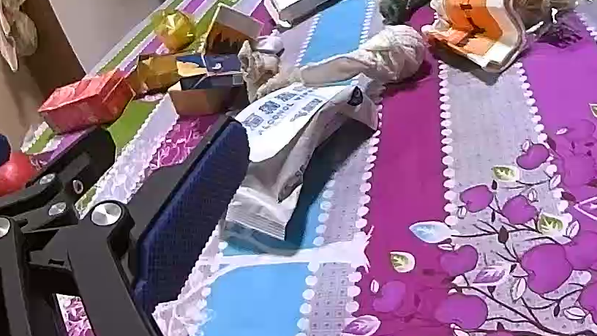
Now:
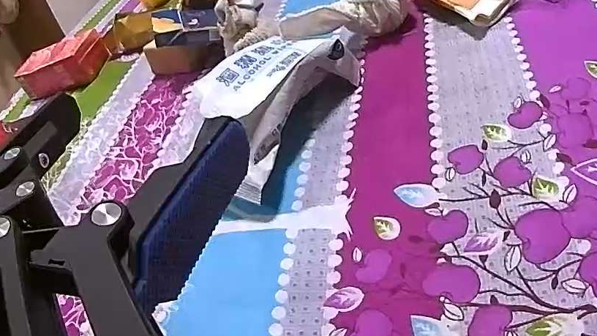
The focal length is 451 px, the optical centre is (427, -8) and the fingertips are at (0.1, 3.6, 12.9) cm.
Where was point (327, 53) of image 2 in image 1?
[346, 99]
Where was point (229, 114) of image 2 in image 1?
[253, 155]
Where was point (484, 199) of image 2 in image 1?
[493, 235]
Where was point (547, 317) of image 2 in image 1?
out of view
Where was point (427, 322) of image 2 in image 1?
out of view
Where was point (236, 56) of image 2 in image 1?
[260, 102]
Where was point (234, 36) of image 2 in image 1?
[257, 81]
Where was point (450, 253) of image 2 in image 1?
[460, 284]
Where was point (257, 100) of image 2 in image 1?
[281, 144]
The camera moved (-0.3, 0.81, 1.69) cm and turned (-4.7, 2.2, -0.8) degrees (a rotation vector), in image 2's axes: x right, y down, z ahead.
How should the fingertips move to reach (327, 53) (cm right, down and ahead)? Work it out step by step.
Same point in image 1: (346, 99)
Lens distortion: small
Without the rotation = (346, 99) rotated by (4.7, -2.2, 0.8) degrees = (328, 60)
Parallax in y = 60 - 53 = 7 px, too small to triangulate
Estimated depth ≈ 26.9 cm
Right of the camera = (x - centre x) * depth / focal length = (327 - 427) * 26.9 / 451 = -6.0 cm
Down from the camera = (y - centre y) * depth / focal length = (53 - (-8)) * 26.9 / 451 = 3.6 cm
From the fingertips = (right, down, depth) - fingertips = (-6.0, 3.6, 26.9) - (0.1, 3.6, 12.9) = (-6.1, 0.0, 14.0) cm
Between the fingers? no
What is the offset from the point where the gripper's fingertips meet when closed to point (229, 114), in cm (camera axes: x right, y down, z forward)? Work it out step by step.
Same point in image 1: (253, 155)
Lens distortion: too large to triangulate
Estimated depth ≈ 21.6 cm
Right of the camera ≈ -10.5 cm
Down from the camera ≈ 6.5 cm
From the fingertips = (right, down, depth) - fingertips = (-10.5, 6.5, 21.6) - (0.1, 3.6, 12.9) = (-10.6, 2.9, 8.7) cm
Between the fingers? no
